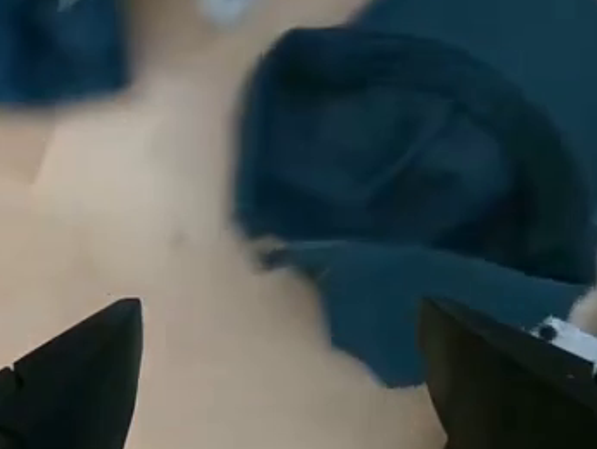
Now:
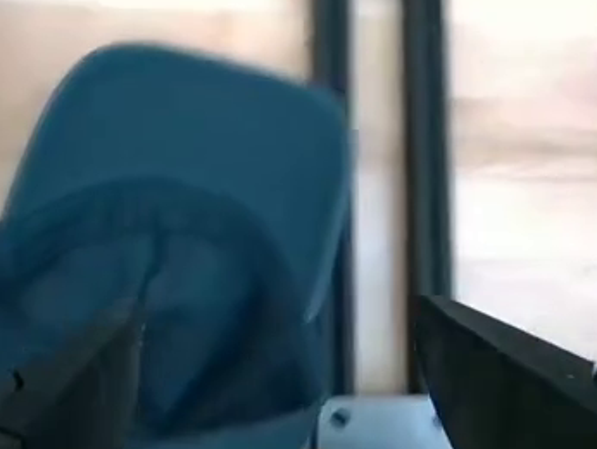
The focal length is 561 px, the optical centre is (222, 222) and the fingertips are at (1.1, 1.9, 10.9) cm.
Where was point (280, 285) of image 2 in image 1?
[562, 192]
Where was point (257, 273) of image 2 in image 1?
[527, 178]
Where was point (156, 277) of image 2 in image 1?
[438, 140]
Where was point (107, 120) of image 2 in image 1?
out of view
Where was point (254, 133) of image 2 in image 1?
[592, 55]
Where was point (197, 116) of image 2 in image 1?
[541, 18]
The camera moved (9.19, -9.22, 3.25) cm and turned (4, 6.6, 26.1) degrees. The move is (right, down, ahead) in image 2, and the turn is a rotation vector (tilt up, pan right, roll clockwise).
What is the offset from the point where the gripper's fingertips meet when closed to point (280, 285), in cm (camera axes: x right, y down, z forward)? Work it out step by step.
In image 1: (562, 192)
Lens distortion: small
With the camera's turn undone = (562, 192) rotated by (-4, -6.6, -26.1) degrees = (443, 108)
Disparity in y = 108 − 285 = -177 px
Pixels from centre = 108 − 222 = -114 px
Depth = (focal length × move down − pixels from centre × move ahead) ÷ disparity = (561 × (-9.22) − (-114) × 3.25) ÷ (-177) = (-5172.42 − (-370.5)) ÷ (-177) = -4801.92 ÷ (-177) = 27.1 cm
Right of the camera = (x − centre x) × depth ÷ focal length = (280 − 222) × 27.1 ÷ 561 = 2.8 cm
Down from the camera = (y − centre y) × depth ÷ focal length = (285 − 222) × 27.1 ÷ 561 = 3.0 cm
Offset = (right, down, depth) − fingertips = (2.8, 3.0, 27.1) − (1.1, 1.9, 10.9) = (1.7, 1.1, 16.2) cm
Between the fingers? no
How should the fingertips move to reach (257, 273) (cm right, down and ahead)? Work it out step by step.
In image 1: (527, 178)
Lens distortion: small
With the camera's turn undone = (527, 178) rotated by (-4, -6.6, -26.1) degrees = (409, 109)
Disparity in y = 109 − 273 = -164 px
Pixels from centre = 109 − 222 = -113 px
Depth = (focal length × move down − pixels from centre × move ahead) ÷ disparity = (561 × (-9.22) − (-113) × 3.25) ÷ (-164) = (-5172.42 − (-367.25)) ÷ (-164) = -4805.17 ÷ (-164) = 29.3 cm
Right of the camera = (x − centre x) × depth ÷ focal length = (257 − 222) × 29.3 ÷ 561 = 1.8 cm
Down from the camera = (y − centre y) × depth ÷ focal length = (273 − 222) × 29.3 ÷ 561 = 2.7 cm
Offset = (right, down, depth) − fingertips = (1.8, 2.7, 29.3) − (1.1, 1.9, 10.9) = (0.7, 0.8, 18.4) cm
Between the fingers? no
